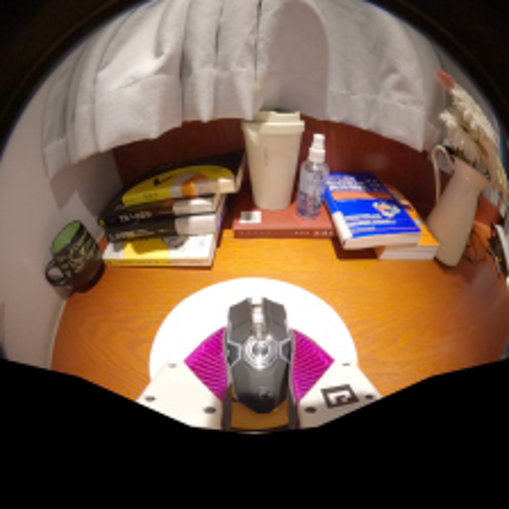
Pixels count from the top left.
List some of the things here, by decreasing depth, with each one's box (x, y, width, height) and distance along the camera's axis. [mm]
1. red book: [232, 180, 104, 59], 316 mm
2. orange book: [375, 184, 64, 75], 302 mm
3. yellow and black book: [123, 150, 122, 57], 287 mm
4. blue book: [325, 173, 95, 77], 275 mm
5. clear spray bottle: [295, 134, 34, 86], 254 mm
6. white tumbler: [241, 111, 63, 100], 234 mm
7. white round mat: [150, 277, 207, 102], 229 mm

